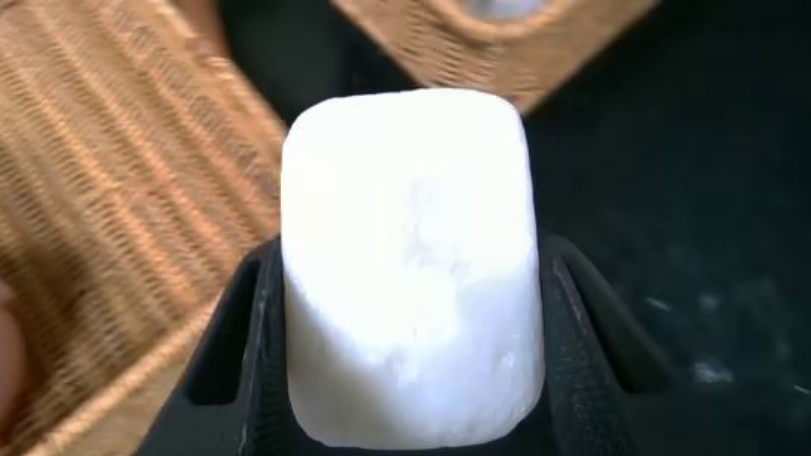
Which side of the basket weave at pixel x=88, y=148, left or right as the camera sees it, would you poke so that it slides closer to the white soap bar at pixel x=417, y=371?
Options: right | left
left
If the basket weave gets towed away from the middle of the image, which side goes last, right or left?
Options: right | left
right
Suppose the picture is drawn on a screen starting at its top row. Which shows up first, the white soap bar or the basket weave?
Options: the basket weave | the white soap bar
the basket weave
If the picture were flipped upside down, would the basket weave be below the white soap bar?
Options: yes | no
yes
